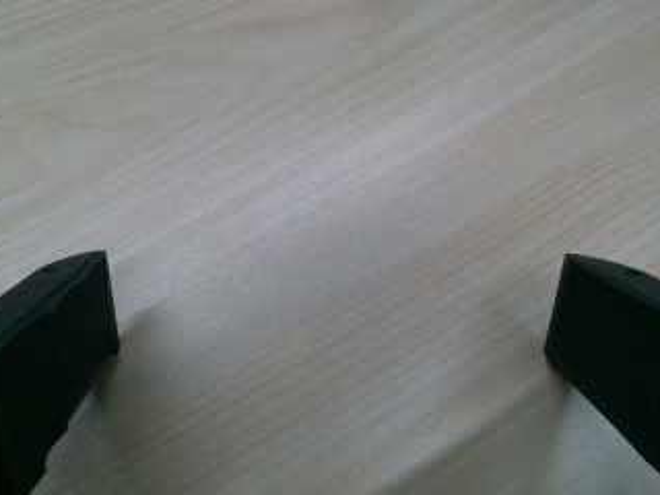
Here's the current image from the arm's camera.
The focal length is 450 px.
the point at x=580, y=308 distance to camera = 0.080 m
estimated depth of the point at x=650, y=397 = 0.067 m
closest to lens, the point at x=496, y=271 or the point at x=601, y=382 = The point at x=601, y=382
